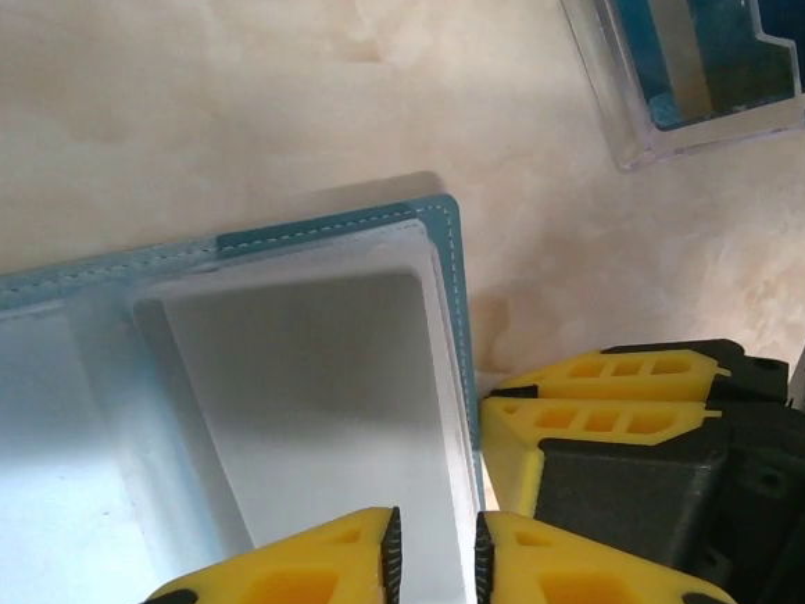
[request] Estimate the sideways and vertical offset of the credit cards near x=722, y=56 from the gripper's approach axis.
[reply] right: 7.2 centimeters and up: 7.6 centimeters
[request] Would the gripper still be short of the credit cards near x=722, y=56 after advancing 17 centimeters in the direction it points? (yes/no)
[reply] no
